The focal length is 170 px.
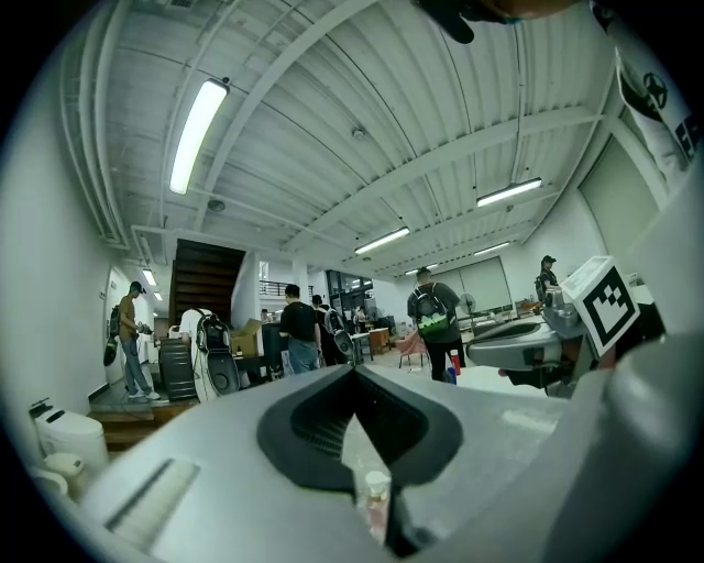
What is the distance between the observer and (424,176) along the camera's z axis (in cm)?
190.3

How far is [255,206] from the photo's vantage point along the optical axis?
1.969 meters

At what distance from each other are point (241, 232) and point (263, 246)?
0.451 m

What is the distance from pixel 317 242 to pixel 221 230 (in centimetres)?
177.9

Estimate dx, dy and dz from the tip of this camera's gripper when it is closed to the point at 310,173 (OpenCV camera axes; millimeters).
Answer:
(-520, -1329, 1558)

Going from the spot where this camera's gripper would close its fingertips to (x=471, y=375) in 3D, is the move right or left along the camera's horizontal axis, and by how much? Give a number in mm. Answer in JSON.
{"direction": "right", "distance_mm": 895}

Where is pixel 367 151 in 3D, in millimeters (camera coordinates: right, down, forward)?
(130, -1409, 1484)

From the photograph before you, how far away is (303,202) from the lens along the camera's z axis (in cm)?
214.0

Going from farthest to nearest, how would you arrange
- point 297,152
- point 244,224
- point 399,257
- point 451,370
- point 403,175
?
point 399,257 → point 244,224 → point 403,175 → point 297,152 → point 451,370

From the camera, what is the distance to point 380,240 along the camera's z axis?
9.566 ft

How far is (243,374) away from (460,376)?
2.743m

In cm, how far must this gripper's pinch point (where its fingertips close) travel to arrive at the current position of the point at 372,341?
508.1

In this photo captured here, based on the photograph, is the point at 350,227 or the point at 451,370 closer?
the point at 451,370

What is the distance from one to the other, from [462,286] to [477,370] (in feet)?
15.233

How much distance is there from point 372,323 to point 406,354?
2.111 m

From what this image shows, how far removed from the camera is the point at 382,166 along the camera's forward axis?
1.715 m

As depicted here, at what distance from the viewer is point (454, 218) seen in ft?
9.634

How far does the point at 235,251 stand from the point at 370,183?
2.673 meters

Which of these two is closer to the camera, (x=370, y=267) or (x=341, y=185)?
(x=341, y=185)

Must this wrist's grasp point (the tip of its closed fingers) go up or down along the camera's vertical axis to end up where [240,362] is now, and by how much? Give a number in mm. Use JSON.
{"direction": "down", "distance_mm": 927}

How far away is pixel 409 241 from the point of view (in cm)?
357.1

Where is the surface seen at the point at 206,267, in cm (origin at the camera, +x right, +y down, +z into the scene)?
(-276.5, -31.1, 248.0)

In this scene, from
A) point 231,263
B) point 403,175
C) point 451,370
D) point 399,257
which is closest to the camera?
point 451,370

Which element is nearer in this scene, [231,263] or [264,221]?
[264,221]

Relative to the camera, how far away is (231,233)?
7.349ft

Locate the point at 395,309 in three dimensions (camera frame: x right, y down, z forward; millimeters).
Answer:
(1219, 771, 4998)

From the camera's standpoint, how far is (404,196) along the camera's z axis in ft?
7.527
